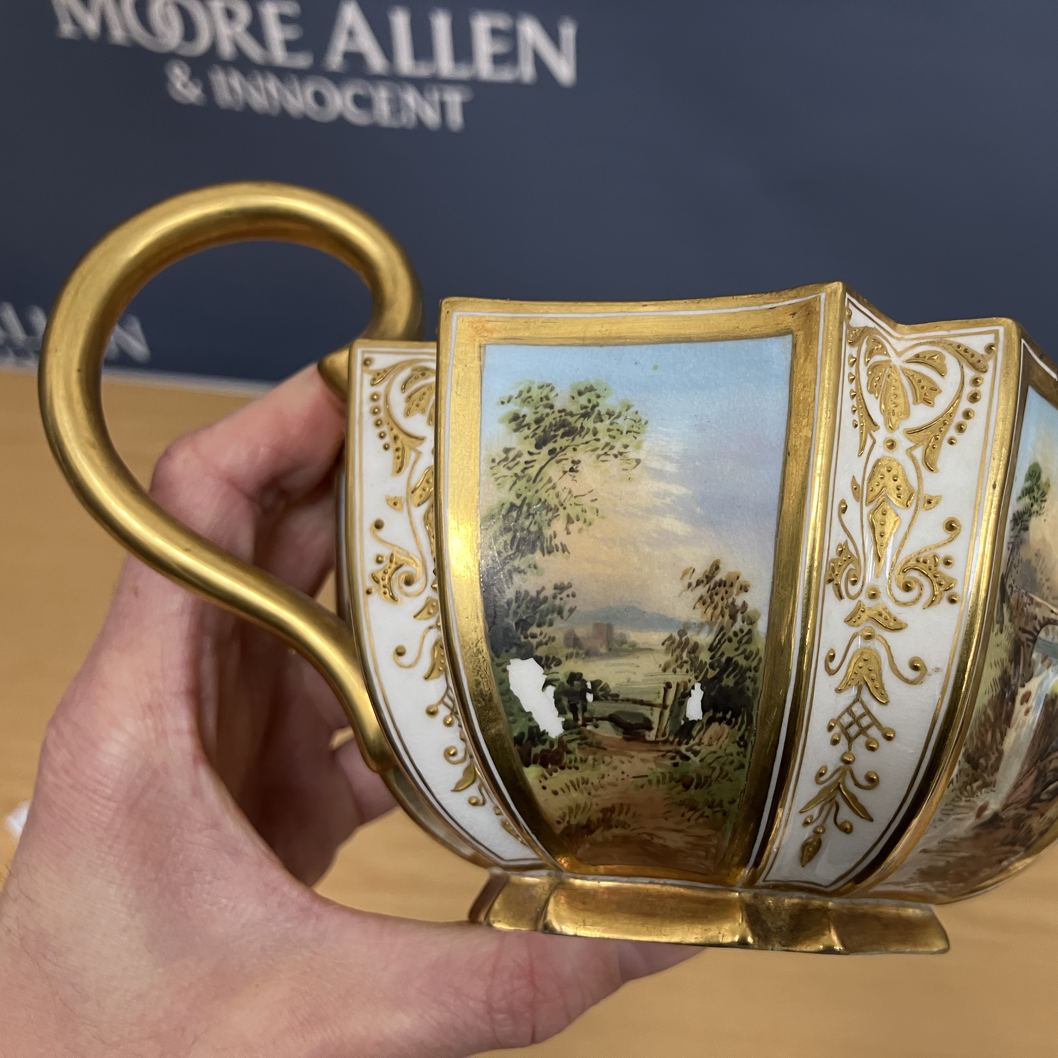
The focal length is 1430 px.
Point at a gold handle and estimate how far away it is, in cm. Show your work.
Pixel: (95, 442)
Opposite edges: (188, 196), (374, 768)
Apparent size = sqrt((374 - 188)**2 + (768 - 196)**2) = 601 px
True size ~ 9.4 cm
Depth = focal length * true size / apparent size = 1430 * 9.4 / 601 = 22.4 cm
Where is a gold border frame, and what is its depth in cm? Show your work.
Pixel: (791, 521)
Opposite edges: (635, 872), (648, 305)
Apparent size = sqrt((648 - 635)**2 + (872 - 305)**2) = 567 px
True size ~ 7.9 cm
Depth = focal length * true size / apparent size = 1430 * 7.9 / 567 = 19.9 cm
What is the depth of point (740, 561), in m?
0.194
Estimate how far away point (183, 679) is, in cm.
25.3
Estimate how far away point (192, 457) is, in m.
0.282
